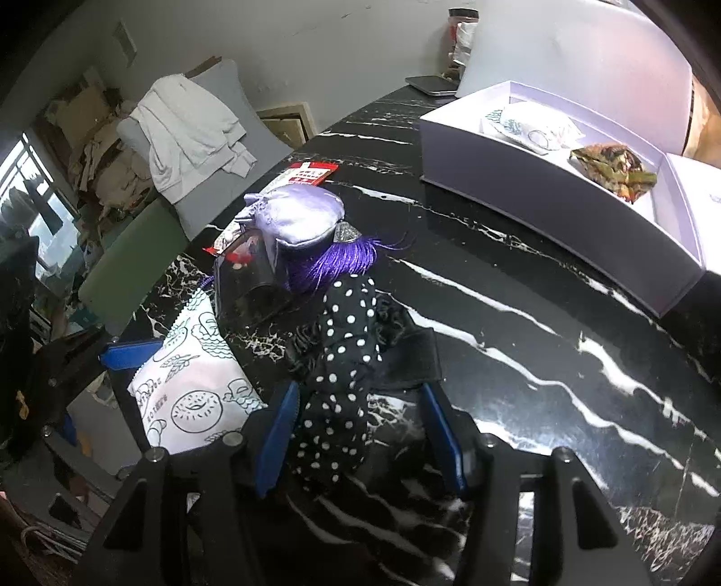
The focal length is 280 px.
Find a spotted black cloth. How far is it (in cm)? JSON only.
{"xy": [329, 440], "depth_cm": 11.4}
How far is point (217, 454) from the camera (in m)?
0.066
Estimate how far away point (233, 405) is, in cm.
11.2
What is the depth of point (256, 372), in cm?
15.2
